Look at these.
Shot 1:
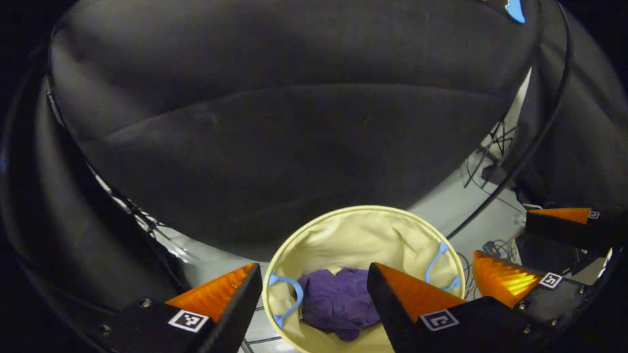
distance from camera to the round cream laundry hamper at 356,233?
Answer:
48.0 centimetres
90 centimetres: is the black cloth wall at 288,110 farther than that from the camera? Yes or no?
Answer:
no
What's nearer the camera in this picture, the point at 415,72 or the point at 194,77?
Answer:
the point at 194,77
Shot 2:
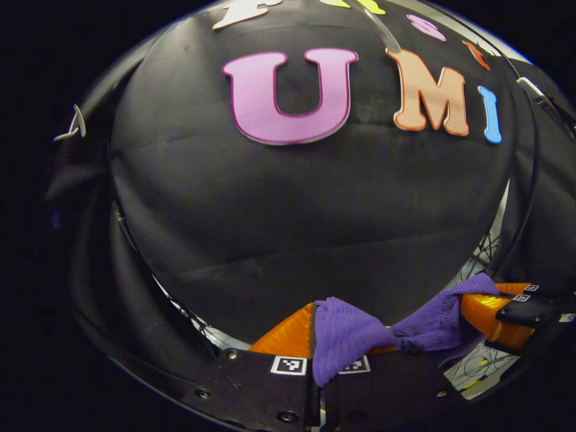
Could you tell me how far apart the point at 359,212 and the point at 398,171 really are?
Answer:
15.2 centimetres
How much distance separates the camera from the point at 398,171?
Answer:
39.5 centimetres
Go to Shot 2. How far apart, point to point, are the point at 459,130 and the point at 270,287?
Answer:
74.4 centimetres
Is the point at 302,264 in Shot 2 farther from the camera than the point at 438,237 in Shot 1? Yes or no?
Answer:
yes
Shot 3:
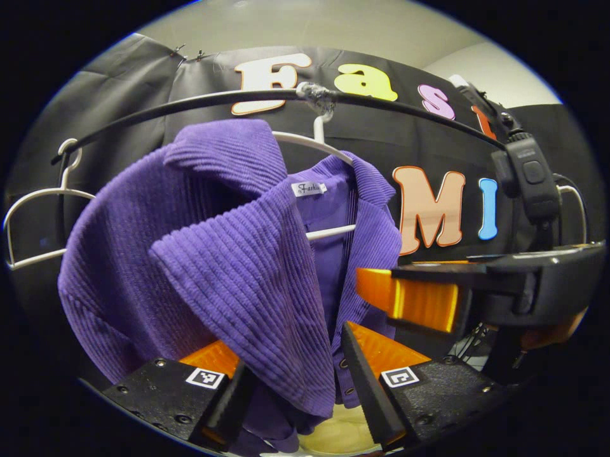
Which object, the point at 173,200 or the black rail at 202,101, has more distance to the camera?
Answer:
the black rail at 202,101
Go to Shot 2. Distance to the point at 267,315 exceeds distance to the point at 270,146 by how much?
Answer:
18.4 centimetres
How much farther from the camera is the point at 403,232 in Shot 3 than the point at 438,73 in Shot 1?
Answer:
15.1 centimetres
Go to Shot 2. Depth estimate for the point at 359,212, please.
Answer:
43.7 centimetres
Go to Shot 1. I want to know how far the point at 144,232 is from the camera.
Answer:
52.7 centimetres
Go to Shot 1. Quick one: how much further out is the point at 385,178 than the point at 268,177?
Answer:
15.8 centimetres
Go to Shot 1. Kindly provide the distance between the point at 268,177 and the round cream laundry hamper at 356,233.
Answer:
26.1 centimetres
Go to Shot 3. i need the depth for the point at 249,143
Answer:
9.2 centimetres
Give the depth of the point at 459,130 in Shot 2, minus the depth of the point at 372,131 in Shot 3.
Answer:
-20.8 centimetres
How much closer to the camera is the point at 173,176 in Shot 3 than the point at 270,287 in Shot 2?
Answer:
43.5 centimetres
